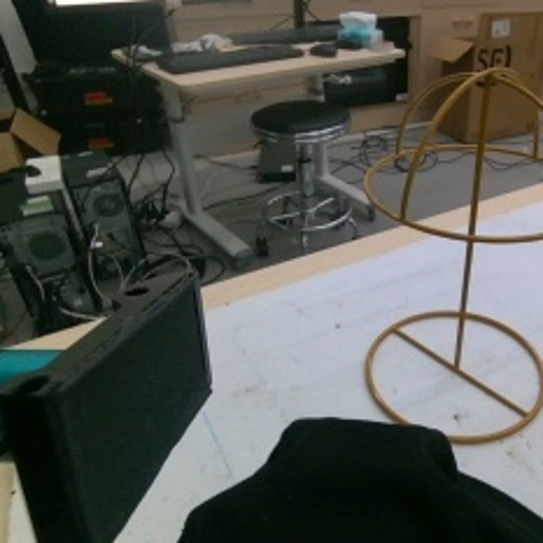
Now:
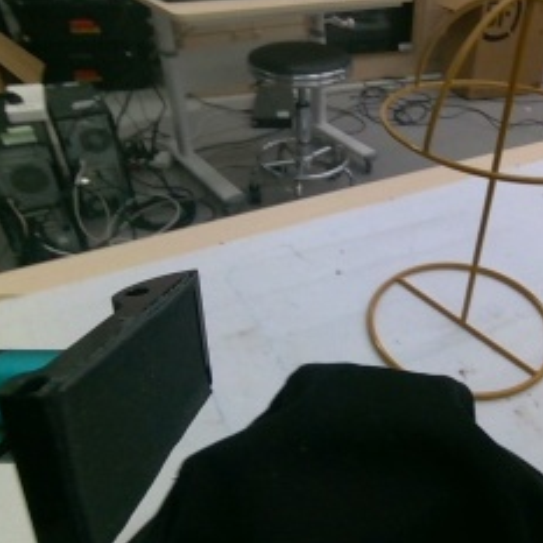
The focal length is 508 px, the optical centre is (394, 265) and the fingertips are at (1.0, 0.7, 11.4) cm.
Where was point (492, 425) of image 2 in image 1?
[486, 467]
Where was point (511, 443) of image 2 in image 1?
[505, 485]
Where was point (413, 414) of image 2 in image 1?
[385, 464]
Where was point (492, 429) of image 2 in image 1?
[485, 472]
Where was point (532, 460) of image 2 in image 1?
[524, 500]
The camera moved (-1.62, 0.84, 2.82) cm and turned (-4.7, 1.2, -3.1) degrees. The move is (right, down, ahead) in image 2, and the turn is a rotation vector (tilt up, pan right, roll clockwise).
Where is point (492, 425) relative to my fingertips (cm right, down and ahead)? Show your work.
Same point in image 1: (486, 467)
Lens distortion: small
Corrected for the turn = (486, 467) rotated by (4.7, -1.2, 3.1) degrees = (463, 424)
Shift in x = 463 − 492 = -29 px
Pixels from centre = 463 − 394 = 69 px
Depth = (focal length × move right − pixels from centre × move ahead) ÷ shift = (508 × (-1.62) − 69 × 2.82) ÷ (-29) = (-822.96 − 194.58) ÷ (-29) = -1017.54 ÷ (-29) = 35.1 cm
Right of the camera = (x − centre x) × depth ÷ focal length = (492 − 394) × 35.1 ÷ 508 = 6.8 cm
Down from the camera = (y − centre y) × depth ÷ focal length = (425 − 265) × 35.1 ÷ 508 = 11.1 cm
Offset = (right, down, depth) − fingertips = (6.8, 11.1, 35.1) − (1.0, 0.7, 11.4) = (5.8, 10.4, 23.7) cm
Between the fingers? no
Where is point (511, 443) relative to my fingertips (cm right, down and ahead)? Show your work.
Same point in image 1: (505, 485)
Lens distortion: small
Corrected for the turn = (505, 485) rotated by (4.7, -1.2, 3.1) degrees = (480, 441)
Shift in x = 480 − 511 = -31 px
Pixels from centre = 480 − 394 = 86 px
Depth = (focal length × move right − pixels from centre × move ahead) ÷ shift = (508 × (-1.62) − 86 × 2.82) ÷ (-31) = (-822.96 − 242.52) ÷ (-31) = -1065.48 ÷ (-31) = 34.4 cm
Right of the camera = (x − centre x) × depth ÷ focal length = (511 − 394) × 34.4 ÷ 508 = 7.9 cm
Down from the camera = (y − centre y) × depth ÷ focal length = (443 − 265) × 34.4 ÷ 508 = 12.1 cm
Offset = (right, down, depth) − fingertips = (7.9, 12.1, 34.4) − (1.0, 0.7, 11.4) = (6.9, 11.4, 23.0) cm
Between the fingers? no
